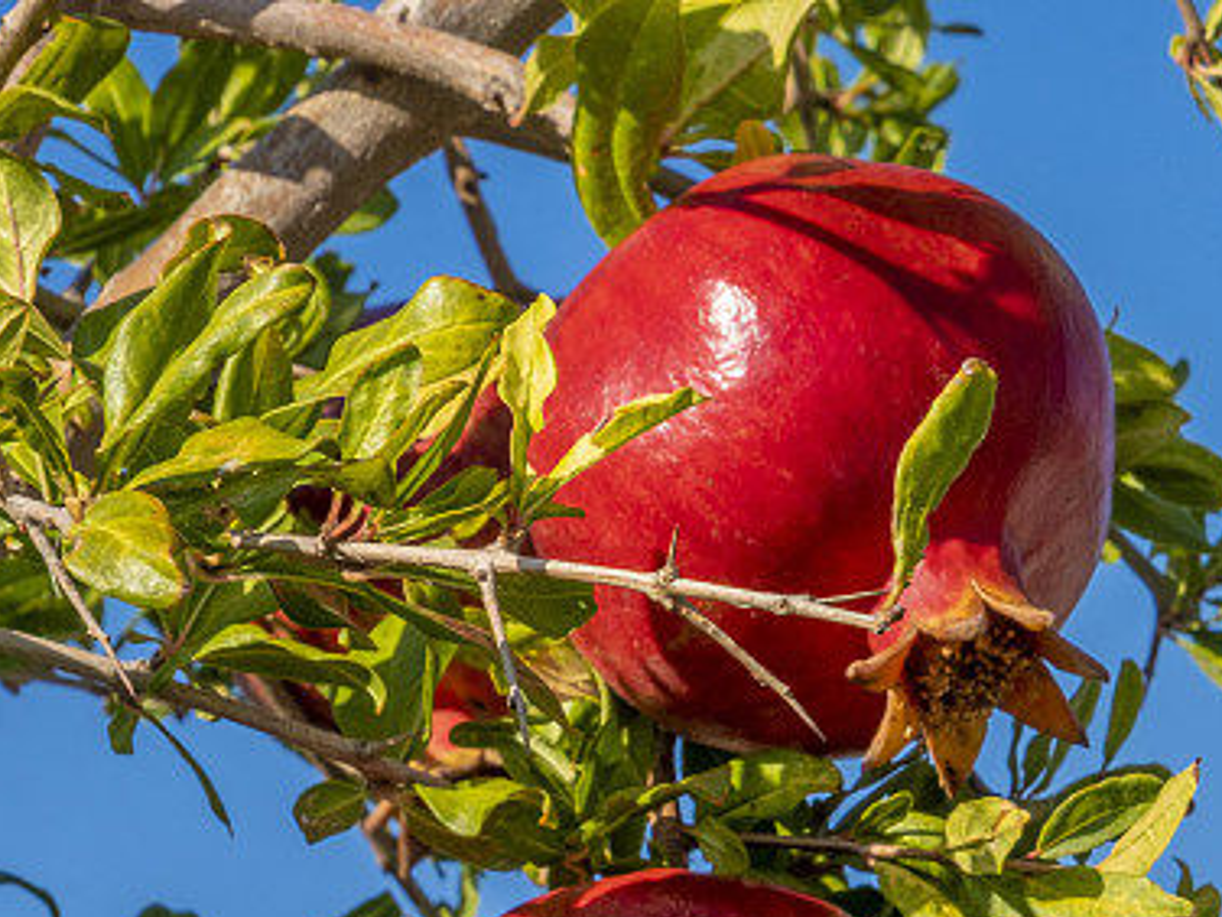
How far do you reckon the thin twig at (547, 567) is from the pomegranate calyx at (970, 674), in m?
~0.062 m

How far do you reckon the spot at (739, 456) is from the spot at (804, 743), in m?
~0.058 m

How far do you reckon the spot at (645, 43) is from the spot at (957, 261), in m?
~0.064 m

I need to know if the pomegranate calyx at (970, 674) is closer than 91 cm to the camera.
yes

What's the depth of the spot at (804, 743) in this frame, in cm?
~62.8 cm

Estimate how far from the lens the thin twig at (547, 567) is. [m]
~0.563 m

